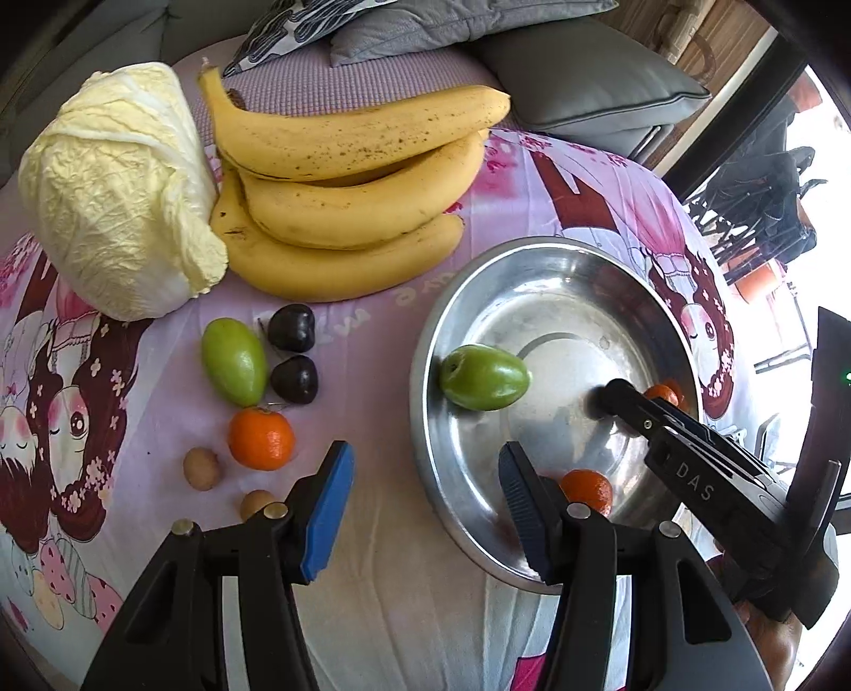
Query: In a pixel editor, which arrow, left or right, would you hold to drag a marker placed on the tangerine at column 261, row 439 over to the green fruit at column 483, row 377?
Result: Right
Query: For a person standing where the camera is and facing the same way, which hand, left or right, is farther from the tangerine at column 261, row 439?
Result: Right
